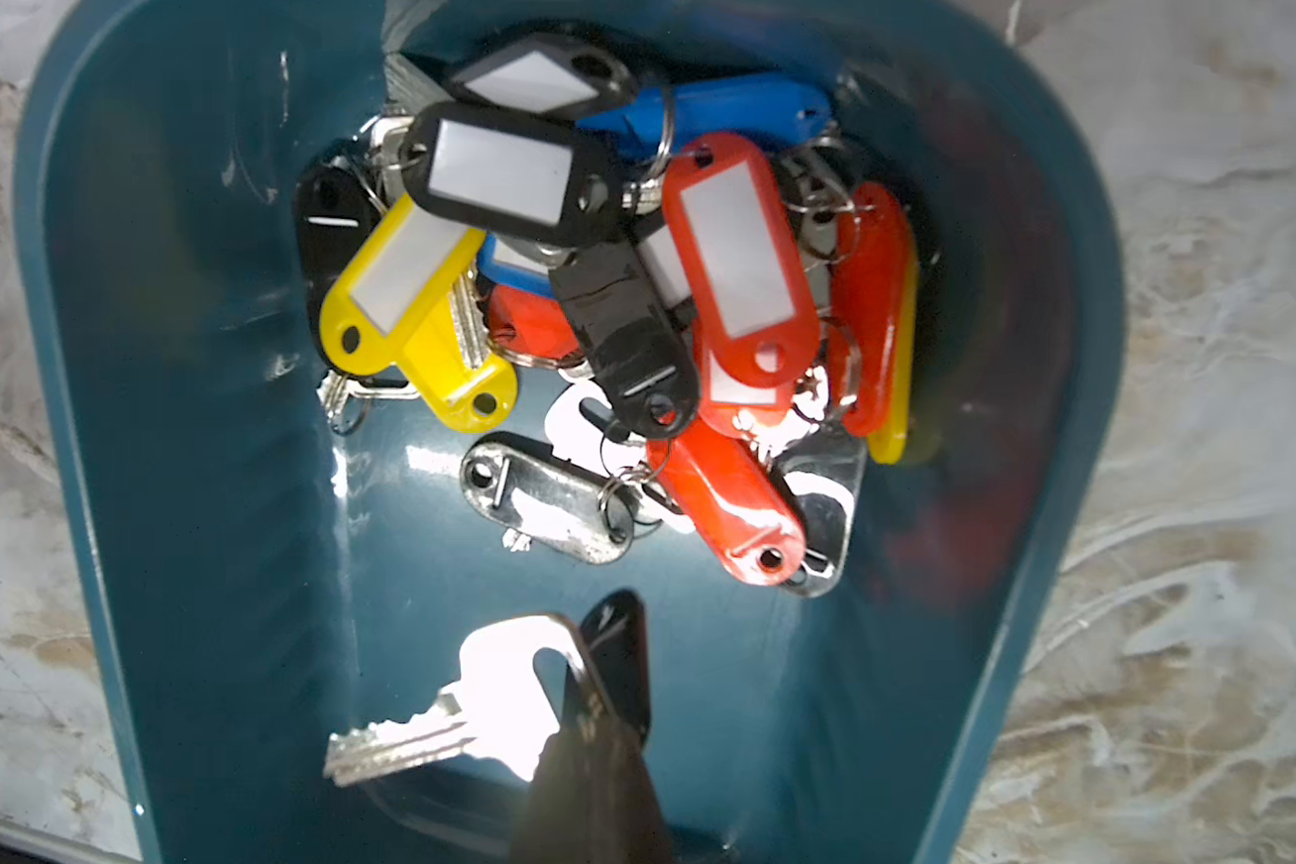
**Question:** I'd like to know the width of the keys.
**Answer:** 0.021 m

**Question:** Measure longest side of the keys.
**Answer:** 0.043 m

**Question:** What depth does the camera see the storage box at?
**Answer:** 0.132 m

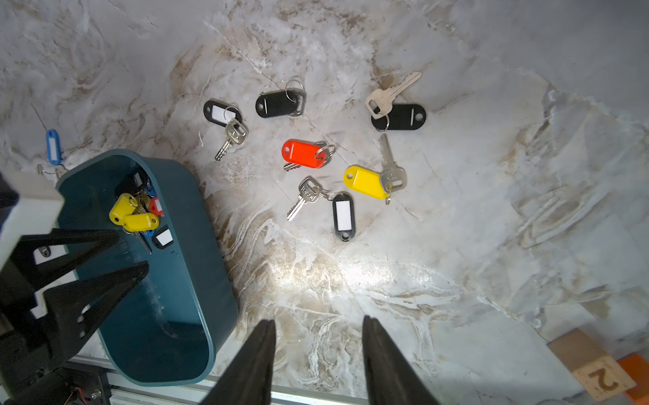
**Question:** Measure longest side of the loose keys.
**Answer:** 0.056 m

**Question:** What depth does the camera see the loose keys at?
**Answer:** 0.239 m

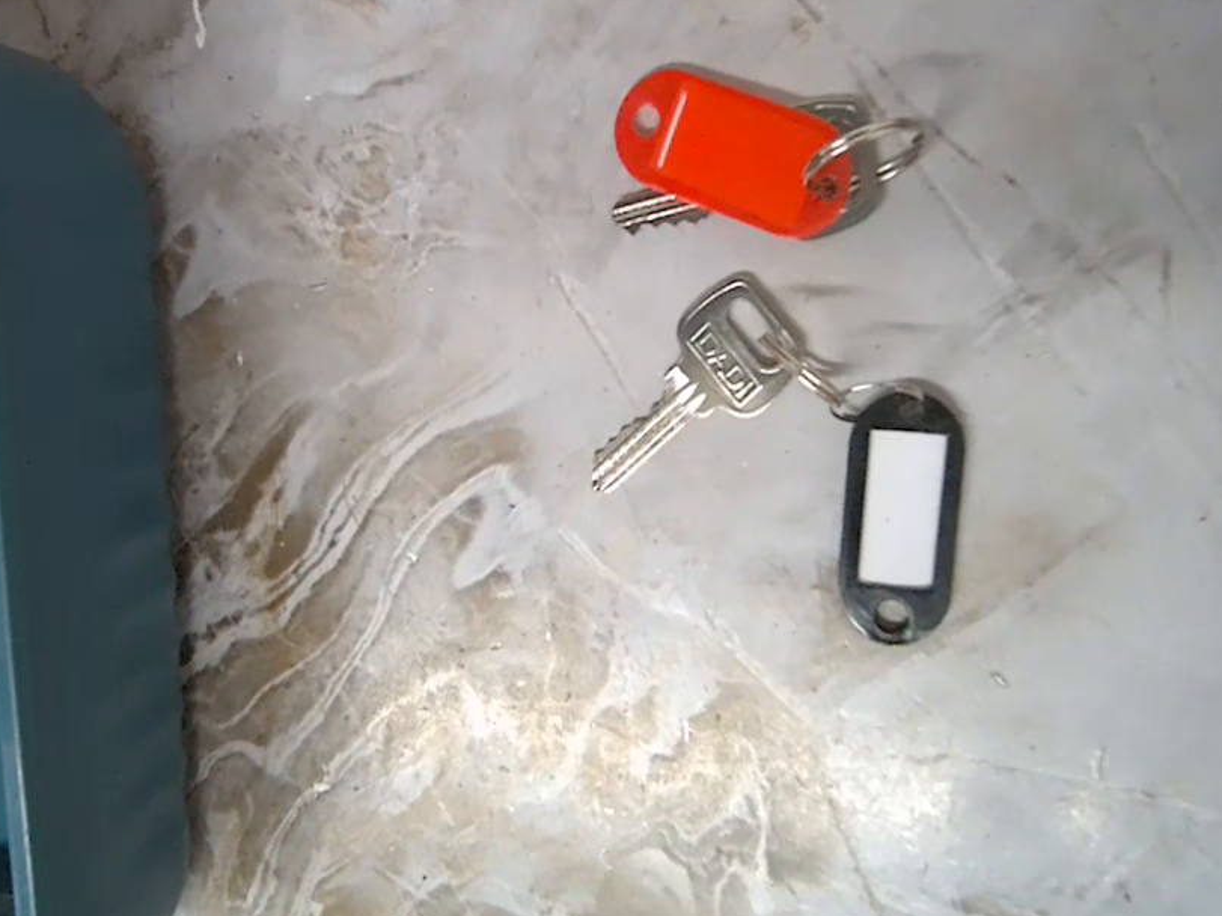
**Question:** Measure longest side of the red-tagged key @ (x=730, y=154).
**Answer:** 0.048 m

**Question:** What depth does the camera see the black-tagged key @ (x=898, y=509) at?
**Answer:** 0.202 m

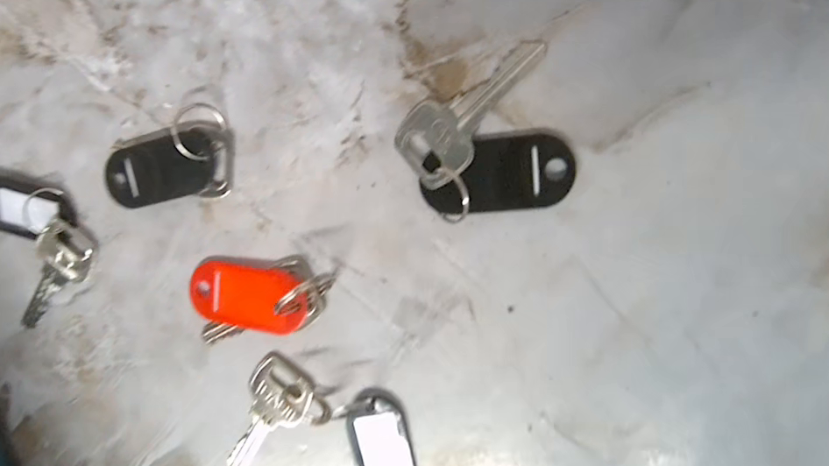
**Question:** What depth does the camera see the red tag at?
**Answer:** 0.220 m

